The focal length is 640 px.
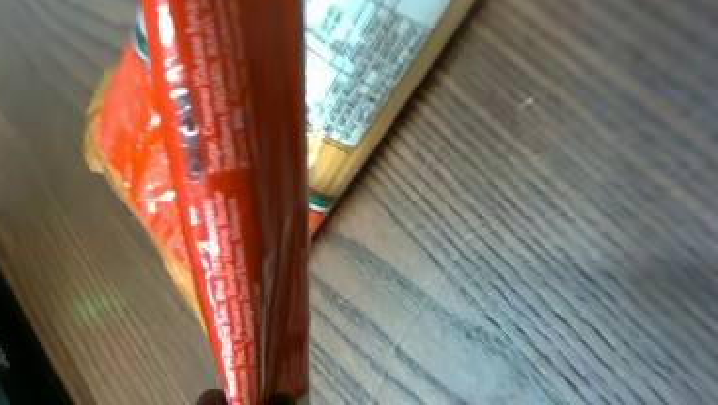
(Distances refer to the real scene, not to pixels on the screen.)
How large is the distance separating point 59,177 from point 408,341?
0.596 feet

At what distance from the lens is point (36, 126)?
0.906 feet

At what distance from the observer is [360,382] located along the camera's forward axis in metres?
0.183

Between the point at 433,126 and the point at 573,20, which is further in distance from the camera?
the point at 433,126

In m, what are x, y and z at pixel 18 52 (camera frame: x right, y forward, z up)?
(-0.159, 0.276, 0.071)

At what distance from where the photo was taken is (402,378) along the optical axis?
0.570 feet

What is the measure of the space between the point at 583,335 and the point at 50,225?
0.237m

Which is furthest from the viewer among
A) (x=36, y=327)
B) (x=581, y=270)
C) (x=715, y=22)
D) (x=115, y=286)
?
(x=36, y=327)

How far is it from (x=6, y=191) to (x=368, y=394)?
0.752ft

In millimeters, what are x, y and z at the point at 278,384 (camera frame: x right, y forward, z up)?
(-11, 83, -24)

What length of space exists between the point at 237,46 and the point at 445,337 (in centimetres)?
11.6

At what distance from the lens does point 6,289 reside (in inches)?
12.62

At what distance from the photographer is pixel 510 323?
0.153 meters

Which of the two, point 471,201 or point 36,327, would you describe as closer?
point 471,201

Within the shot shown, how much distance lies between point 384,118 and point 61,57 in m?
0.174

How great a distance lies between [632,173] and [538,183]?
0.061ft

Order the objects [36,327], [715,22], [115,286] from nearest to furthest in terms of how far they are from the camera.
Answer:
[715,22], [115,286], [36,327]

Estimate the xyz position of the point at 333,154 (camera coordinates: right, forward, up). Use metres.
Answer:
(-0.007, 0.150, 0.011)

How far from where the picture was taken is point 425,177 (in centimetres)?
16.0

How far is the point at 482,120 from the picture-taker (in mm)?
149

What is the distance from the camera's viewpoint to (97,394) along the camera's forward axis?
0.278 m

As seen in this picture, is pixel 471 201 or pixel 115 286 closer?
pixel 471 201

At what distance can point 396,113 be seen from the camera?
15.1 centimetres
